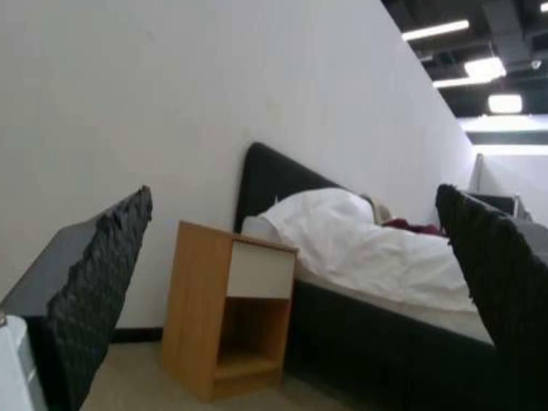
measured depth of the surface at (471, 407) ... 1.1 meters
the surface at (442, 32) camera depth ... 5.4 meters
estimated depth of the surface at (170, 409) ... 1.1 meters
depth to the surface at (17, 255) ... 1.2 meters
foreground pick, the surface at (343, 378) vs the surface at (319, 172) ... the surface at (343, 378)
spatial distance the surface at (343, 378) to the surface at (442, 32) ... 5.2 meters
